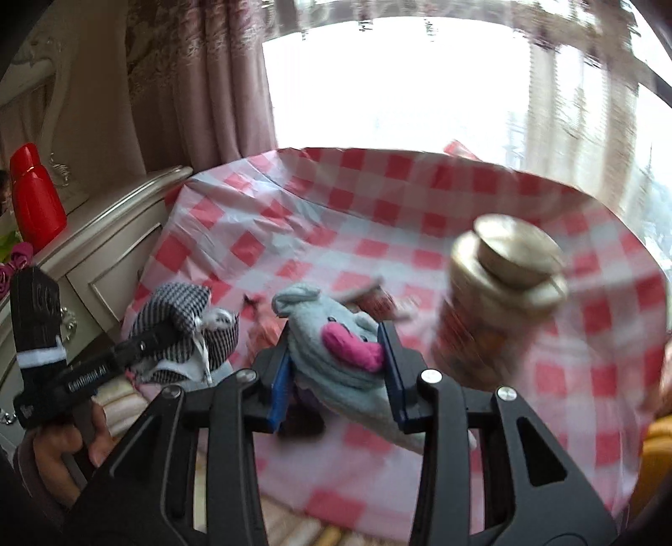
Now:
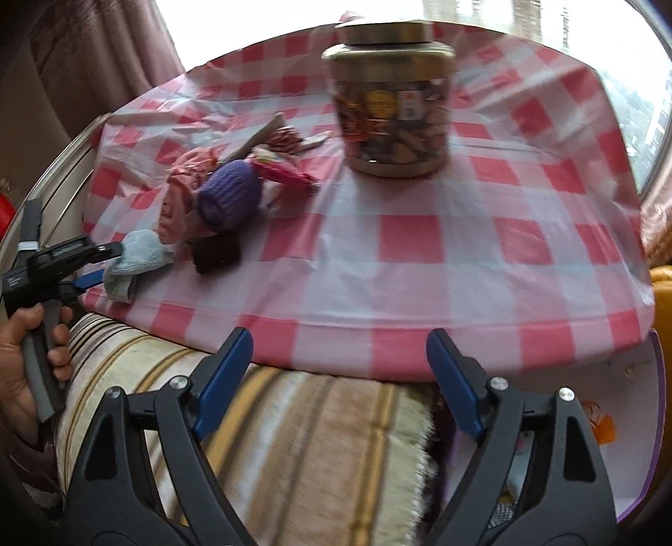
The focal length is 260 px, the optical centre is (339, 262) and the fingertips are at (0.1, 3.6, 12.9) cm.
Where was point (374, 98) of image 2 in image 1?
[486, 335]
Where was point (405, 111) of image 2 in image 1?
[504, 350]
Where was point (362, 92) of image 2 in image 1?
[478, 325]
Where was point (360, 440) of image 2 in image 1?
out of view
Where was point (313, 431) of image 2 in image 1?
out of view
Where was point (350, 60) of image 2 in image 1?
[477, 288]
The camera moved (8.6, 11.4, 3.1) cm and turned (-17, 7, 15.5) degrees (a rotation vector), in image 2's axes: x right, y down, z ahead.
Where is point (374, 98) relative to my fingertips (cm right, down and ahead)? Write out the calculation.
Same point in image 1: (486, 335)
Lens distortion: too large to triangulate
Depth by eye ≈ 19.7 cm
Right of the camera ≈ 3.1 cm
Down from the camera ≈ -14.8 cm
From the fingertips = (right, down, depth) - fingertips = (3.1, -14.8, 19.7) - (0.1, 3.6, 12.9) = (3.0, -18.4, 6.8) cm
Between the fingers? no
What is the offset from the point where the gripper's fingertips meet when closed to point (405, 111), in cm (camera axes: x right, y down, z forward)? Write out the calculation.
Same point in image 1: (504, 350)
Lens distortion: too large to triangulate
Depth by eye ≈ 20.0 cm
Right of the camera ≈ 5.9 cm
Down from the camera ≈ -13.7 cm
From the fingertips = (right, down, depth) - fingertips = (5.9, -13.7, 20.0) - (0.1, 3.6, 12.9) = (5.8, -17.3, 7.1) cm
Between the fingers? no
